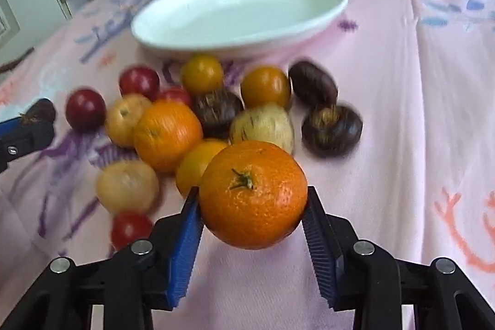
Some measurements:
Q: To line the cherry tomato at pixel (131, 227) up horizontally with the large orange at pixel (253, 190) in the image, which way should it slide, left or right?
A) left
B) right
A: B
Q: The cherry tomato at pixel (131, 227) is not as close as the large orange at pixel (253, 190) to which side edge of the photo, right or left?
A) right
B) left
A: A
